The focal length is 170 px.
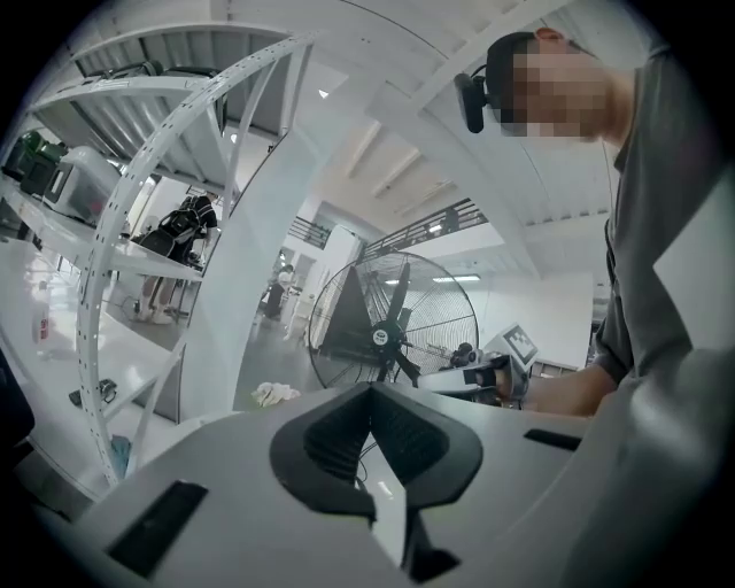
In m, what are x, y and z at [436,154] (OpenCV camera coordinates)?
(0.614, -1.249, 1.236)

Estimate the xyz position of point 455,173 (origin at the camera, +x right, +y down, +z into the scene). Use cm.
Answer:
(82.7, -114.2, 134.5)

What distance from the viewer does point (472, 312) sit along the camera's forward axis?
620 millimetres

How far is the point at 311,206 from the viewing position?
17.753 feet

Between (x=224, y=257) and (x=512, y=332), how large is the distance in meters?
0.858

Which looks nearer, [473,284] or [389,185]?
[473,284]

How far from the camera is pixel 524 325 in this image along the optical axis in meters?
2.299

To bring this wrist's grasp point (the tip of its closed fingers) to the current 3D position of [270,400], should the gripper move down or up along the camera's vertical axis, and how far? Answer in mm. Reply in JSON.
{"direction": "down", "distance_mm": 205}

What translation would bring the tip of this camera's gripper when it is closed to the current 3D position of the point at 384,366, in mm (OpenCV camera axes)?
(67, 288, 662)

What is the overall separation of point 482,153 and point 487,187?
1.209ft

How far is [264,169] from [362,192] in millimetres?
5623

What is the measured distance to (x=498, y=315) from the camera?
273.3 centimetres

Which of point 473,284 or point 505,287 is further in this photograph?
point 473,284

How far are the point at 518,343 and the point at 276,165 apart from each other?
38.43 inches

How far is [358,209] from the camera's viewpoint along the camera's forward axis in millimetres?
5792

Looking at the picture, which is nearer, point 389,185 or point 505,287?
point 505,287

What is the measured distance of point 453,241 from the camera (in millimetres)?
2887

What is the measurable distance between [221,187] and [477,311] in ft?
12.898

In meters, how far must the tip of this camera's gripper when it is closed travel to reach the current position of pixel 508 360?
0.206

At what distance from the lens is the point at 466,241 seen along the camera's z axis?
261.3cm

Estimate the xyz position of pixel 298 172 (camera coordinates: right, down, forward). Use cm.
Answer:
(-31.3, -54.4, 65.1)

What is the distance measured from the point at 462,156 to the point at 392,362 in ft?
6.047

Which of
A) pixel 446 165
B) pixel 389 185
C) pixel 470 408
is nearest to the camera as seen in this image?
pixel 470 408

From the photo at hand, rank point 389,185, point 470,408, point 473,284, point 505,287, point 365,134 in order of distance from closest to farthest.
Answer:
point 470,408 → point 505,287 → point 473,284 → point 365,134 → point 389,185

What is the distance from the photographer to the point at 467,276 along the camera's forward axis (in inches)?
119.70

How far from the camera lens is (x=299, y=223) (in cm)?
532.1

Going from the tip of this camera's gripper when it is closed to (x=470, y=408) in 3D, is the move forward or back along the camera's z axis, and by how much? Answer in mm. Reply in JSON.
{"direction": "back", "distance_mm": 42}
